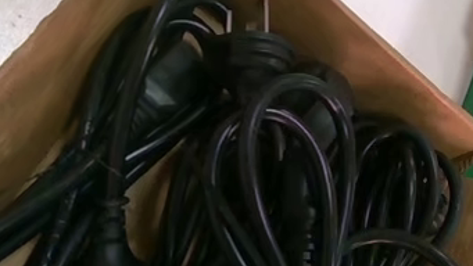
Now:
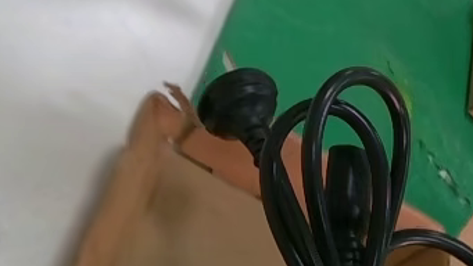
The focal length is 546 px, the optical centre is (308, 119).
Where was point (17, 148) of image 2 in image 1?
out of view
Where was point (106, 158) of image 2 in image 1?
out of view
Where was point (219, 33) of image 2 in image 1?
out of view
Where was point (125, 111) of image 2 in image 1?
out of view
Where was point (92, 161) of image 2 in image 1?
out of view
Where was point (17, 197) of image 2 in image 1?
out of view
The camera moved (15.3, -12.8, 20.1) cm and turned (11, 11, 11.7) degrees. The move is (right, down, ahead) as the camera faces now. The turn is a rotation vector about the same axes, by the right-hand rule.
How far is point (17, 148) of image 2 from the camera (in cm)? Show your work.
In image 1: out of view, so can't triangulate
Depth ≈ 26.8 cm
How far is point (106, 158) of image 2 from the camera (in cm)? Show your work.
In image 1: out of view, so can't triangulate
Depth ≈ 29.6 cm
